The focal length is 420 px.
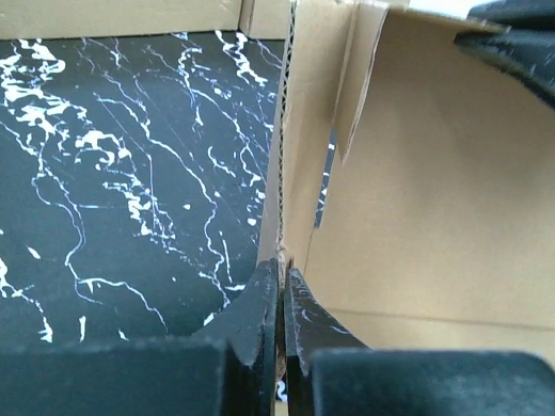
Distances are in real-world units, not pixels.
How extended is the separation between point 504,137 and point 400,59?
0.059 m

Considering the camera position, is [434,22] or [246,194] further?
[246,194]

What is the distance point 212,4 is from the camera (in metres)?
0.484

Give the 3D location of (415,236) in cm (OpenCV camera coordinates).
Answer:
(7.1, 1.5, 21.3)

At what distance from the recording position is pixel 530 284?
216mm

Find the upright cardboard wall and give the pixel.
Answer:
(285, 125)

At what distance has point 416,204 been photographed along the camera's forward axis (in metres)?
0.204

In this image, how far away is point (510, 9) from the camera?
143 millimetres

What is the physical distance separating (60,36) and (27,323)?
31.7 centimetres

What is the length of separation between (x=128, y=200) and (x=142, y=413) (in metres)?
0.288

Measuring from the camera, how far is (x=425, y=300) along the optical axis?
22.9 centimetres

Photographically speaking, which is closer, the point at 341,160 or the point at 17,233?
the point at 341,160

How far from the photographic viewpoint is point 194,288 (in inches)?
10.37

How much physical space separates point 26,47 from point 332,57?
37.4 cm

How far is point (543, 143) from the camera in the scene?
7.07 inches

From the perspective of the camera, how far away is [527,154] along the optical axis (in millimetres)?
184

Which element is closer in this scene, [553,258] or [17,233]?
[553,258]

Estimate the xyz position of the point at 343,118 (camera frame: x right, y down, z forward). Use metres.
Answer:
(0.027, -0.036, 0.169)
